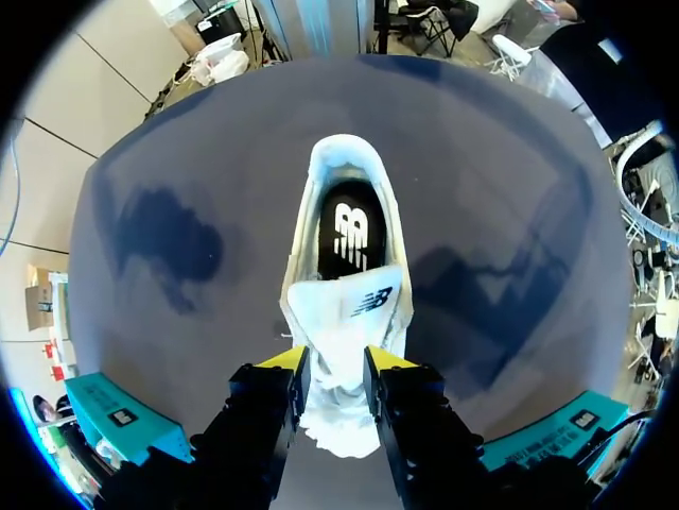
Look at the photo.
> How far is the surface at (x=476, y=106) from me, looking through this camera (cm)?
24.3cm
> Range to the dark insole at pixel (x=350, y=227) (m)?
0.194m
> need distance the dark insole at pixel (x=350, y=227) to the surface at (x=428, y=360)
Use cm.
16.4cm
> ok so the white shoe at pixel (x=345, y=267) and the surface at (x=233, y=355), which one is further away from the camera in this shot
The surface at (x=233, y=355)
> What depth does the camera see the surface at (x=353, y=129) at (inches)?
10.0in
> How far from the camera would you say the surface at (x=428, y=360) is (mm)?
214mm
